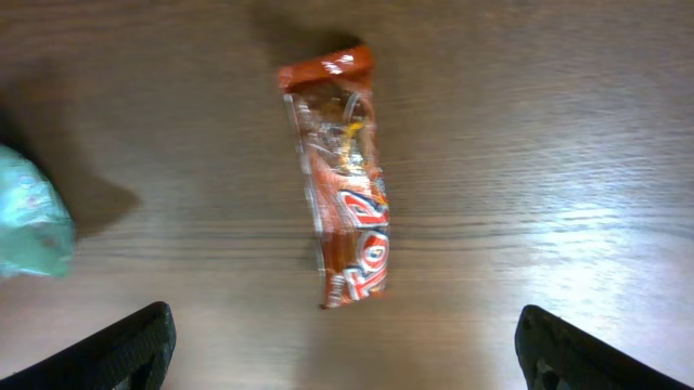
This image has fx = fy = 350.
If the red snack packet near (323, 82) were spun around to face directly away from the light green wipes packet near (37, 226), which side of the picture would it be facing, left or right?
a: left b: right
b

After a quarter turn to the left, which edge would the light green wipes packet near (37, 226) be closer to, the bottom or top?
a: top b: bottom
b

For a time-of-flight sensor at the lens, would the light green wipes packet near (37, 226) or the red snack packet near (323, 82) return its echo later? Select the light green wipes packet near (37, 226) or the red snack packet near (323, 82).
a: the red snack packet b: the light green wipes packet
b

